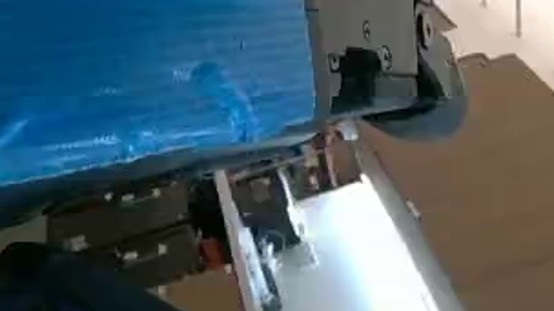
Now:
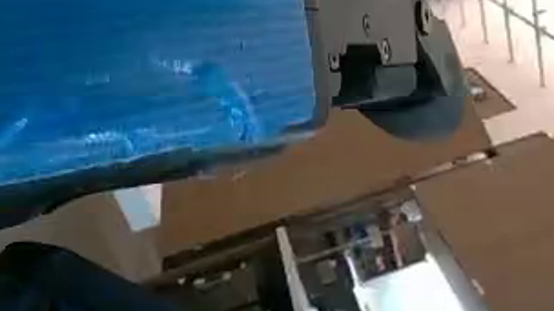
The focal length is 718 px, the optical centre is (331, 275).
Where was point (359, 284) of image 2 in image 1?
[294, 204]
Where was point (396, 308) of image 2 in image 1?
[330, 229]
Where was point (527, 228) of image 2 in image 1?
[464, 151]
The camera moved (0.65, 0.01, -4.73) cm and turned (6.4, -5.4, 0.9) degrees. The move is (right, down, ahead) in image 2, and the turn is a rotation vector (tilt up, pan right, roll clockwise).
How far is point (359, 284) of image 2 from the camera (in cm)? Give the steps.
Same point in image 1: (294, 204)
Lens distortion: small
With the camera's turn undone = (294, 204) rotated by (-6.4, 5.4, -0.9) degrees = (361, 285)
Parallax in x = 361 − 359 = 2 px, too small to triangulate
Estimated depth ≈ 366.4 cm
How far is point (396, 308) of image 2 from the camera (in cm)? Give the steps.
Same point in image 1: (330, 229)
Lens distortion: small
With the camera's turn undone = (330, 229) rotated by (-6.4, 5.4, -0.9) degrees = (398, 309)
Parallax in x = 398 − 396 = 2 px, too small to triangulate
Estimated depth ≈ 348.3 cm
